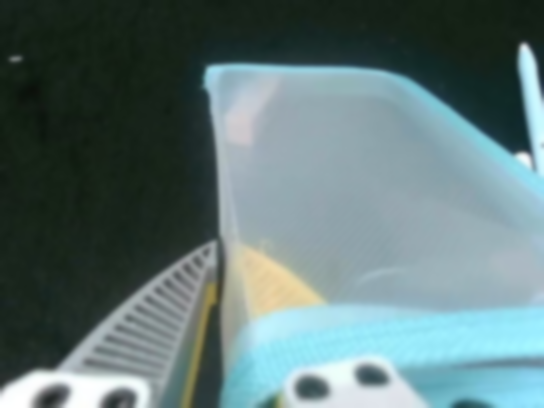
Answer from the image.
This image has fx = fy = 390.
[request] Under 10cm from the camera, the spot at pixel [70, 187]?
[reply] No
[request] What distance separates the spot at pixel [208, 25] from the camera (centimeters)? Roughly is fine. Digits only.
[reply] 26
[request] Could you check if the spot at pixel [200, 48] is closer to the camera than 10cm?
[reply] No
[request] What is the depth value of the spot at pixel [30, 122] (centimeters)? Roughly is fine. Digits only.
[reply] 24
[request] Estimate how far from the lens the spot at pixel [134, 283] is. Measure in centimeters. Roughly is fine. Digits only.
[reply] 24
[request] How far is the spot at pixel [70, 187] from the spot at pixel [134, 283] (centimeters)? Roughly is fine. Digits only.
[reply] 7
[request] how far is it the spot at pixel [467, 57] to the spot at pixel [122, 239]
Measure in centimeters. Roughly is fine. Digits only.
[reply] 26
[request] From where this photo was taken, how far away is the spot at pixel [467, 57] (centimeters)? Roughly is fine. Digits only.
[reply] 27
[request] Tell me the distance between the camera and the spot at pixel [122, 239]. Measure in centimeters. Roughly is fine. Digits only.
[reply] 24
